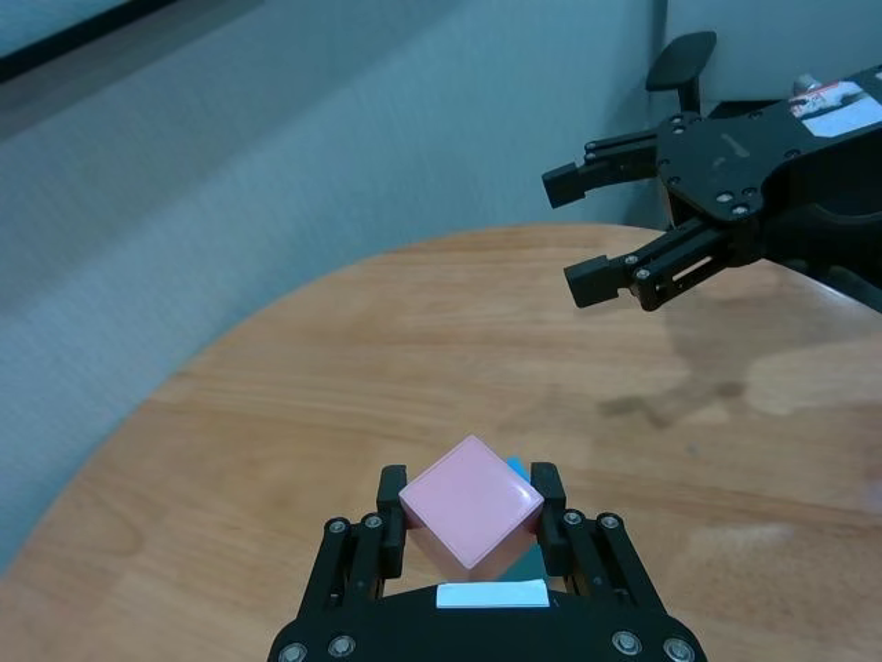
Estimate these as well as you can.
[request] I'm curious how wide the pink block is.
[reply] 3.5 centimetres
